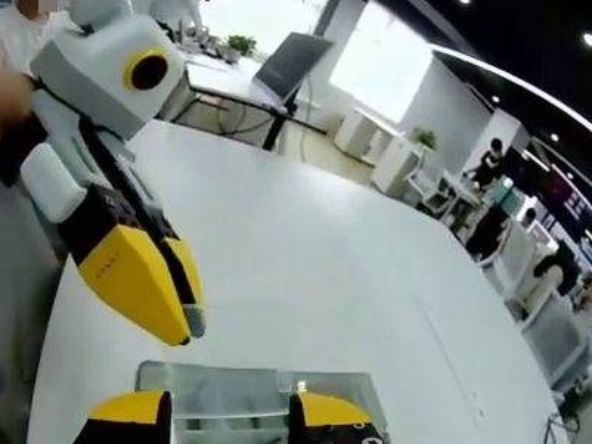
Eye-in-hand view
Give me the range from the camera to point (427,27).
4320 mm
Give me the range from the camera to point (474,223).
3788 mm
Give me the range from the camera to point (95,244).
97 mm
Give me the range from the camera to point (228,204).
493 mm
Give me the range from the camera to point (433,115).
5161 mm
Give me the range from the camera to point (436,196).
3357 mm
